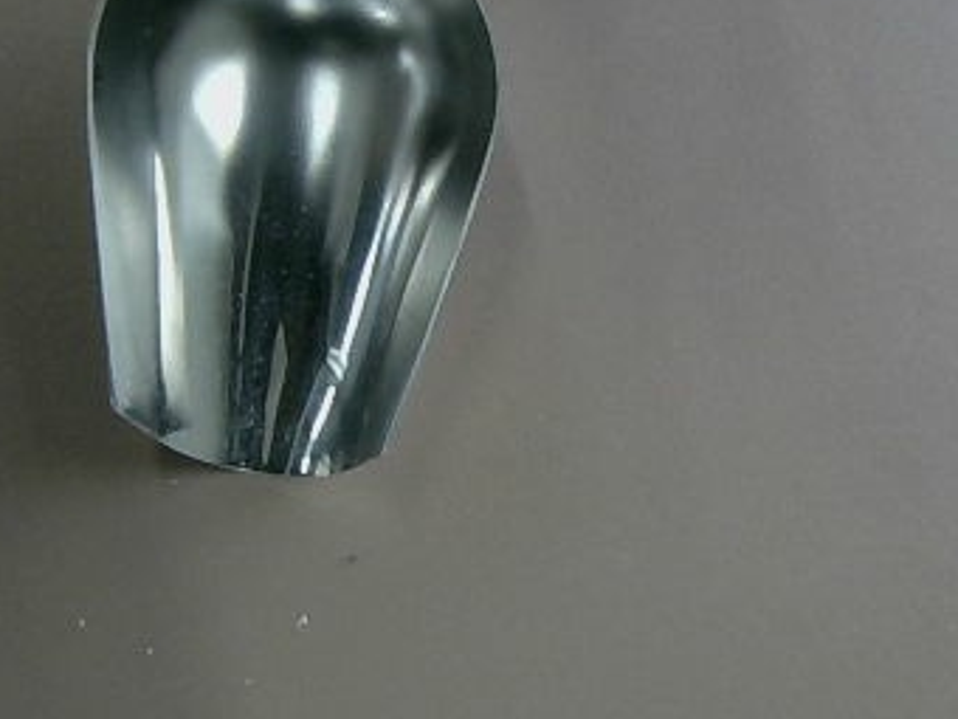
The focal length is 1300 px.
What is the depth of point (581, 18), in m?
0.365
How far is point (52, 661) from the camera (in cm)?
34.1
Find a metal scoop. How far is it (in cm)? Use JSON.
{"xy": [291, 117], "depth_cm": 32.7}
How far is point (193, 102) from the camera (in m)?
0.320
